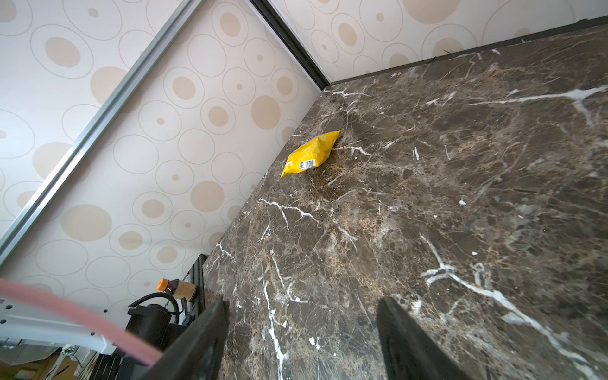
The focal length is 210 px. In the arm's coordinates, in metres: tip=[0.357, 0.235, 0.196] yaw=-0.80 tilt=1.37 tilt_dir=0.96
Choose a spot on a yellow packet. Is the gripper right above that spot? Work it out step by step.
Yellow packet: pixel (311, 155)
Going straight down, the gripper lands at: (440, 370)
Error right in the image ≈ -0.086 m
Error up in the image ≈ 0.333 m
Image right, in the arm's axes = (cos(yaw), sin(yaw)) = (cos(-0.80), sin(-0.80)) = (0.697, -0.717)
Image up, in the arm's axes = (-sin(yaw), cos(yaw)) = (0.717, 0.697)
Move = error right · image right + error up · image up = -0.086 · (0.697, -0.717) + 0.333 · (0.717, 0.697) = (0.179, 0.294) m
Target = tip + move = (0.357, 0.235) + (0.179, 0.294) = (0.536, 0.529) m
Distance to move = √(0.179² + 0.294²) = 0.344 m
Lined up (within 0.02 m)? 0.344 ≥ 0.02, so no
